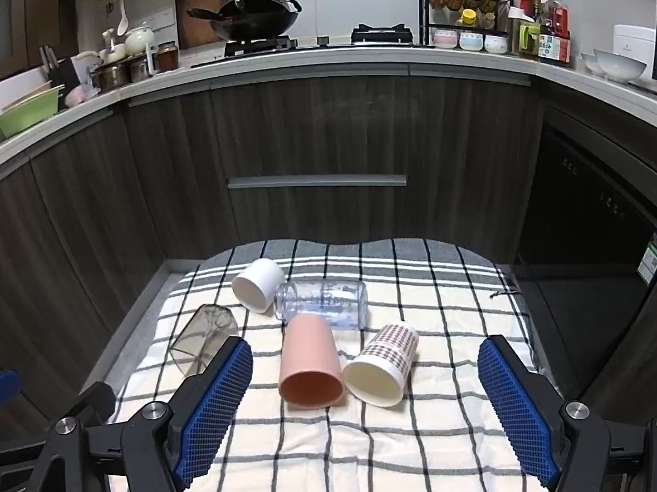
Q: Can you tell how far the pink plastic cup at [309, 361] is from the camera? Give it in inches.
A: The image puts the pink plastic cup at [309, 361] at a depth of 13.7 inches.
Q: will need to grip the pink plastic cup at [309, 361], how wide is it
Give it in inches.
A: The span of the pink plastic cup at [309, 361] from edge to edge is 2.6 inches.
Q: how far away is the checked paper cup at [384, 363] from the pink plastic cup at [309, 361]
Give it in inches.
A: Straight-line distance, the pink plastic cup at [309, 361] to the checked paper cup at [384, 363]: 3.1 inches.
